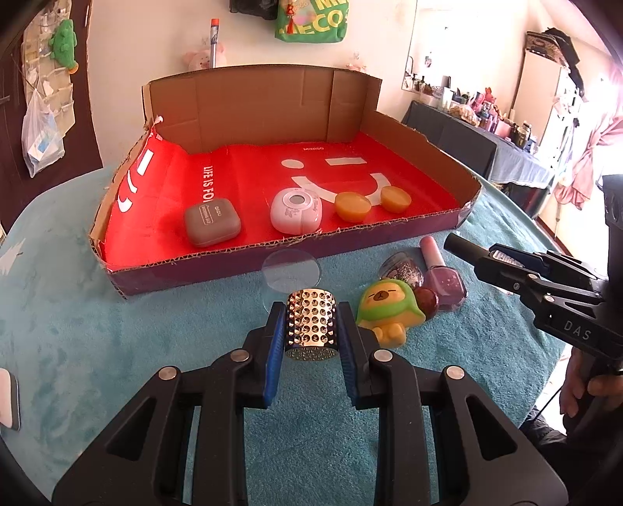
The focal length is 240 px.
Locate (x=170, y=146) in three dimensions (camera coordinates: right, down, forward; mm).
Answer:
(-203, -150, 287)

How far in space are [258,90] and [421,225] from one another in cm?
29.1

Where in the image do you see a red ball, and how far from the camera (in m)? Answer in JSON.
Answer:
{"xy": [426, 301], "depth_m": 0.155}

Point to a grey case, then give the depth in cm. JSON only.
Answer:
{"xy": [212, 228], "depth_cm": 18.6}

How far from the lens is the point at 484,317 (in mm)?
169

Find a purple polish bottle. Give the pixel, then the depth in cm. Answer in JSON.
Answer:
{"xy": [442, 280], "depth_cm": 17.4}

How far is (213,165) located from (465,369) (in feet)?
1.197

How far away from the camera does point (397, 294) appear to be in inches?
5.62

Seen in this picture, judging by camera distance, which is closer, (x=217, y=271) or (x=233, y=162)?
(x=217, y=271)

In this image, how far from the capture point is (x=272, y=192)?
25.8 cm

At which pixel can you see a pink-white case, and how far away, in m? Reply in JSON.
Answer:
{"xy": [297, 211], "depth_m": 0.201}

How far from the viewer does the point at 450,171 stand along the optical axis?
24.4 centimetres

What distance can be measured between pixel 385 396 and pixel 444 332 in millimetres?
129

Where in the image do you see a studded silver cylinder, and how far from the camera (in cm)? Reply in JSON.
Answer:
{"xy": [310, 325], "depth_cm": 10.5}

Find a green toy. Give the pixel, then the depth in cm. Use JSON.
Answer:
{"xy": [389, 313], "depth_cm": 13.5}

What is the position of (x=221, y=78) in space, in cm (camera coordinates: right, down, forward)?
(-12.4, -23.9, 26.0)

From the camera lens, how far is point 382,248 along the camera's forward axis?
0.220 metres

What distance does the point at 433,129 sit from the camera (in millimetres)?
1087

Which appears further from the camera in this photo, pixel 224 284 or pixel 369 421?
pixel 224 284

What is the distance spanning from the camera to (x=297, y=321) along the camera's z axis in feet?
0.354

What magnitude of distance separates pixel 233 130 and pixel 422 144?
277 millimetres

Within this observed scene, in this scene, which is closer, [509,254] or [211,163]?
[509,254]

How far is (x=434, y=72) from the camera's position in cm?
106.3
